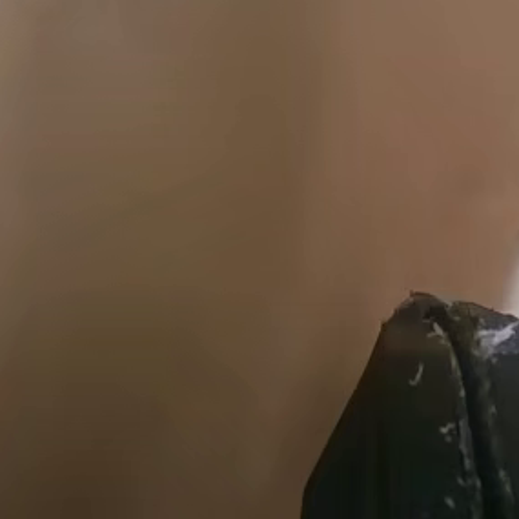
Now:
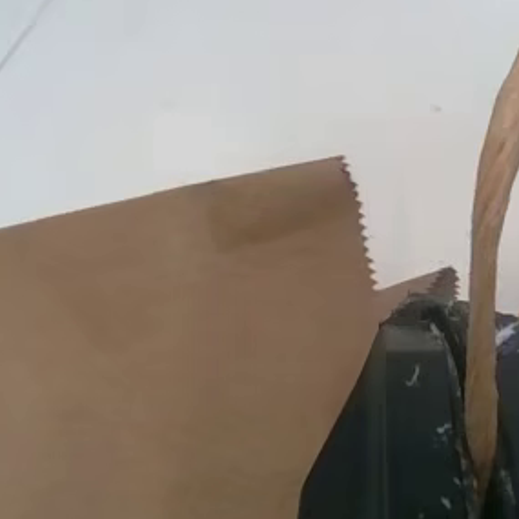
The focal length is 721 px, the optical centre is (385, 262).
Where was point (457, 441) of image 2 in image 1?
on the gripper
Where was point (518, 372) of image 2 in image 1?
on the gripper
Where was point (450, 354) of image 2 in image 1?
on the gripper
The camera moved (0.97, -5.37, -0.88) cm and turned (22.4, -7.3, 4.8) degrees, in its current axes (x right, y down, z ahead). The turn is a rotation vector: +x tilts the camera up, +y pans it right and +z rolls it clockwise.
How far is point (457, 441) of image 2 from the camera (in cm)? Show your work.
Match in image 1: it moves with the camera, so can't triangulate
Depth by eye ≈ 6.5 cm
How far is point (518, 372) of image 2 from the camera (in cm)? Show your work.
Match in image 1: it moves with the camera, so can't triangulate
Depth by eye ≈ 7.2 cm
